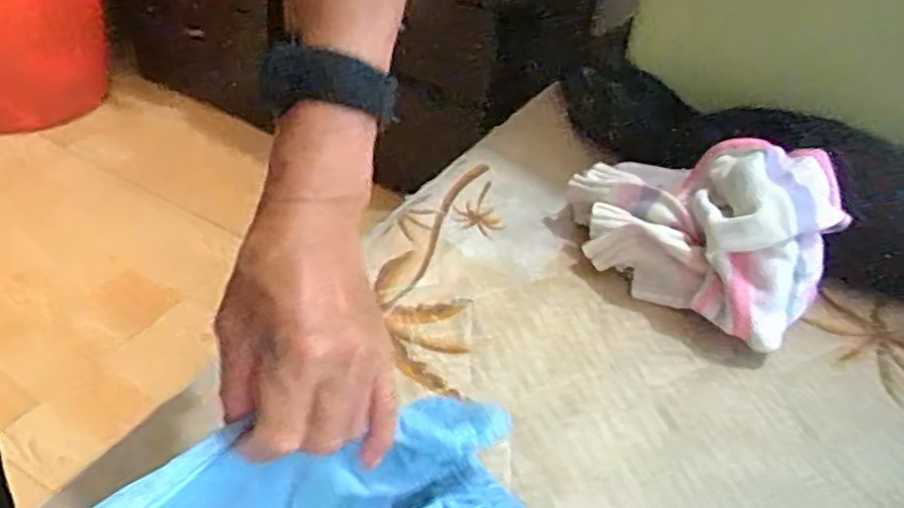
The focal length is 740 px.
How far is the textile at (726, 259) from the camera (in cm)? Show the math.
Opposite edges: (574, 216), (850, 216)
Physical span: about 23.6 cm
Span in the image = 850 - 574 = 276 px
Depth = focal length * physical span / span in the image = 740 * 23.6 / 276 = 63.3 cm
